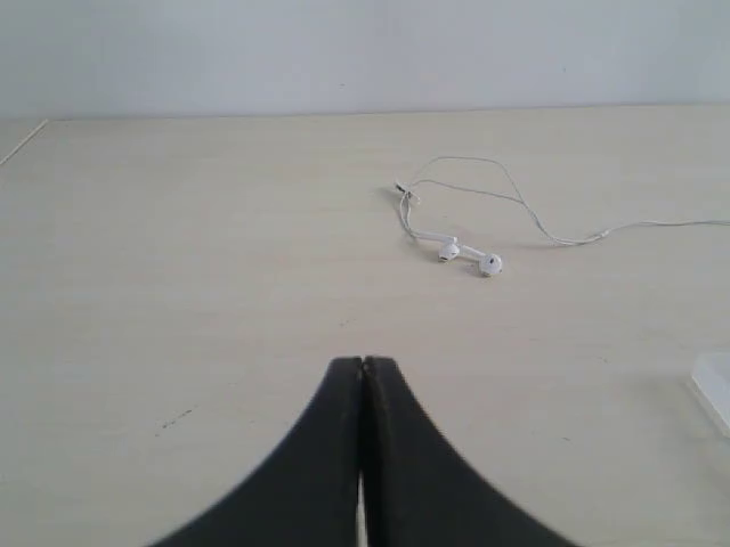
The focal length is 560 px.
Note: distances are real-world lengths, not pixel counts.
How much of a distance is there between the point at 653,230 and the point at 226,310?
346 millimetres

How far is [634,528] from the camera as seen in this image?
0.267 m

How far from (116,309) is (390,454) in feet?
1.210

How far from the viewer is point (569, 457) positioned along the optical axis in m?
0.298

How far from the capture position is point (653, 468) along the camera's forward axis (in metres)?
0.292

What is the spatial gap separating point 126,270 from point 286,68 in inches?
12.73

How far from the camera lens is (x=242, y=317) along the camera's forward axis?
392 millimetres

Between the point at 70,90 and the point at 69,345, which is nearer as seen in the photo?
the point at 69,345

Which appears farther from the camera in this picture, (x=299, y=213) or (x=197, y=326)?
(x=299, y=213)

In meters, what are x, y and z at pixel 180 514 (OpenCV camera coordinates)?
(-0.090, 0.131, 0.279)

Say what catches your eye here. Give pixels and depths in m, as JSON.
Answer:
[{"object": "earbuds", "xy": [491, 264], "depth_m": 0.427}, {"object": "case", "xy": [715, 386], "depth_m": 0.328}]

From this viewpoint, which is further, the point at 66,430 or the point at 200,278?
the point at 200,278

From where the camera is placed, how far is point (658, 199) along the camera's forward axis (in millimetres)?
502

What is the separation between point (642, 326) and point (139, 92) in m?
0.584

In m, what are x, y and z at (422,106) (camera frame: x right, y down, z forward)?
(0.072, -0.172, 0.683)

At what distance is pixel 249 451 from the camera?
30.6cm

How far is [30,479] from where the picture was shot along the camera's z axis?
11.65 inches

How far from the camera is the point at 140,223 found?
492 millimetres
